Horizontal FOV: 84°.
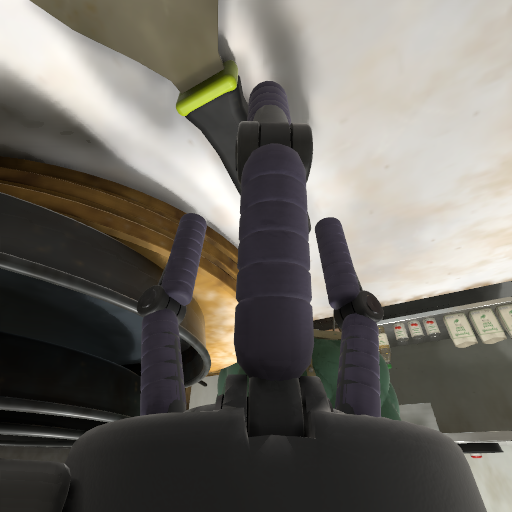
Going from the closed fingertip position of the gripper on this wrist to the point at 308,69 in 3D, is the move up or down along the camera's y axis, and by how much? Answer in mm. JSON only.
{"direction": "up", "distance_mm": 64}

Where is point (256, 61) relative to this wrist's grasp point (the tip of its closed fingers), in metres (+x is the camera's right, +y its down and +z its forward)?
(-0.003, -0.066, 0.002)

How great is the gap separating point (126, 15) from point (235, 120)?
0.055m

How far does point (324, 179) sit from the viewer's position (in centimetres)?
18.6

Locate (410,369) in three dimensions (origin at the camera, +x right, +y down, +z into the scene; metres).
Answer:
(1.234, 0.906, 2.274)

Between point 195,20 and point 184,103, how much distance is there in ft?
0.098

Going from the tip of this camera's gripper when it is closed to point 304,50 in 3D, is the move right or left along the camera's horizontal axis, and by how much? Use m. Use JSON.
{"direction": "right", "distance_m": 0.019}

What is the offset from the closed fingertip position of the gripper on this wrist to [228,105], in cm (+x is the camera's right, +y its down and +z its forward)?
(-1.5, -4.4, -0.2)

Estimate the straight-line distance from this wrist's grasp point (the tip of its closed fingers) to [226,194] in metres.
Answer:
0.073

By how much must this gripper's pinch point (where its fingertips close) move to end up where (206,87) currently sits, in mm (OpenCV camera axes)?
(-24, -49, -6)

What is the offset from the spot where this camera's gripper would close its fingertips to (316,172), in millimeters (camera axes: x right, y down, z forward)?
(35, -30, 52)

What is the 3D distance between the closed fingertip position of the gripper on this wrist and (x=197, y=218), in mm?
35

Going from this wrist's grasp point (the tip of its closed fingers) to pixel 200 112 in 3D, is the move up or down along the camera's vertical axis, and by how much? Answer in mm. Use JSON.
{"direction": "up", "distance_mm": 42}

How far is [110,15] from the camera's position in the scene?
0.109m

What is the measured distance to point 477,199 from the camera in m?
0.201

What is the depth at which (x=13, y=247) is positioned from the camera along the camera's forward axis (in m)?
0.121

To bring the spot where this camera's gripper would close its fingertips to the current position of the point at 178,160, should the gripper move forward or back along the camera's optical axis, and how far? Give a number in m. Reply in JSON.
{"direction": "forward", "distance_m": 0.045}

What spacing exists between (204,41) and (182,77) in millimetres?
18

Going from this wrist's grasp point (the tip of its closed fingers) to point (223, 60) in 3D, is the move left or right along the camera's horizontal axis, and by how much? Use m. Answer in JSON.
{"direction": "left", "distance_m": 0.018}

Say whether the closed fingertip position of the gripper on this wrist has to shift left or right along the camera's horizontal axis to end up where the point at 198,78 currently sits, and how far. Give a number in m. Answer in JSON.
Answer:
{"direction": "left", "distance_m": 0.029}
